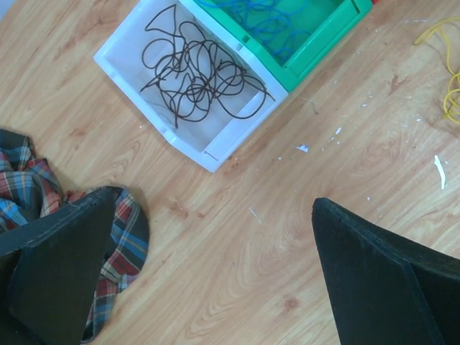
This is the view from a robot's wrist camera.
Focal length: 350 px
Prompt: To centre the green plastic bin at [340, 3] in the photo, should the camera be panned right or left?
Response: Right.

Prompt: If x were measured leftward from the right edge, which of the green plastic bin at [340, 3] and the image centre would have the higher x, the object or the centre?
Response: The centre.

